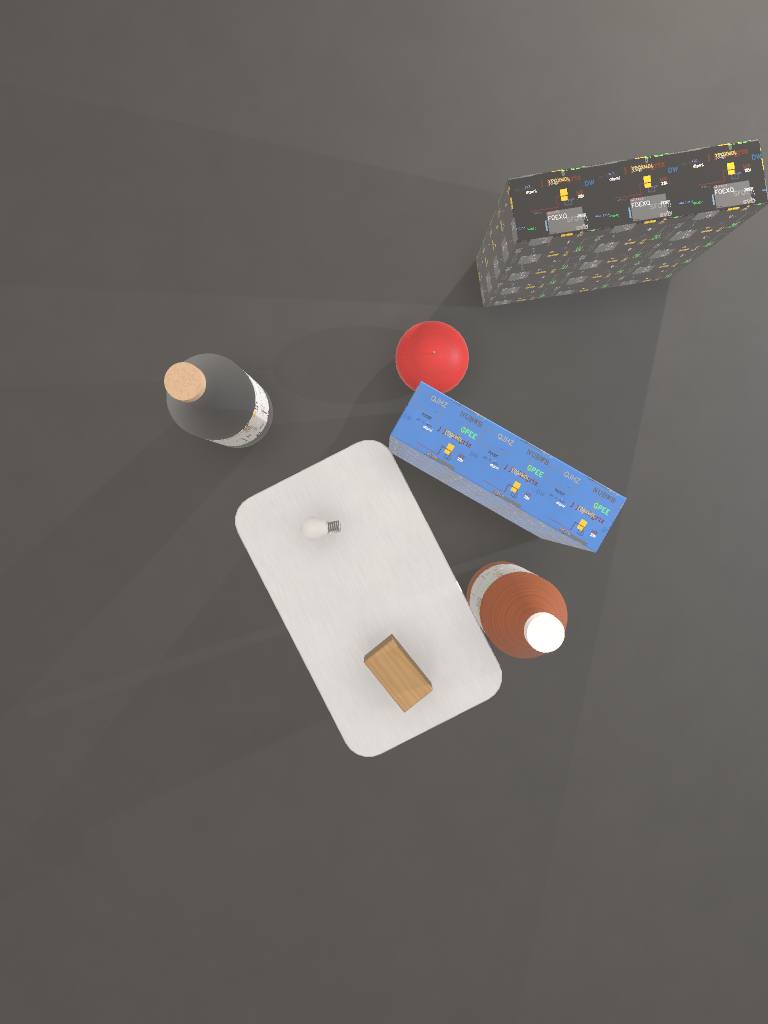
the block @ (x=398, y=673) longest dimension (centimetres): 6
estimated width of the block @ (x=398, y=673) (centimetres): 4
